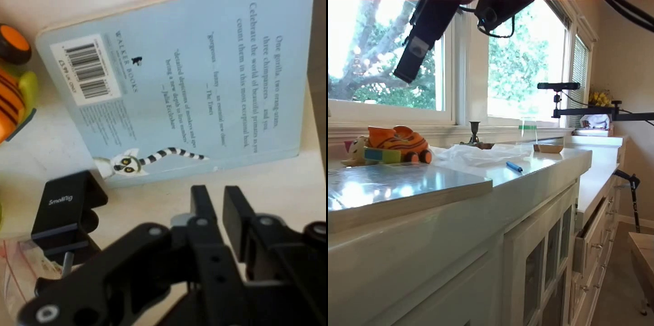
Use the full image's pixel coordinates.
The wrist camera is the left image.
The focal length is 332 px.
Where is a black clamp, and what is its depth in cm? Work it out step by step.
Location: (64, 203)
Edges: (61, 264), (77, 172)
Apparent span = √((77 − 61)² + (264 − 172)²) = 93 px
Physical span ≈ 8.9 cm
Distance from the camera = focal length × physical span ÷ apparent span = 332 × 8.9 ÷ 93 = 31.8 cm
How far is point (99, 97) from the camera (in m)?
0.27
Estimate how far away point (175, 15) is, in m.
0.23
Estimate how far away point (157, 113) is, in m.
0.28
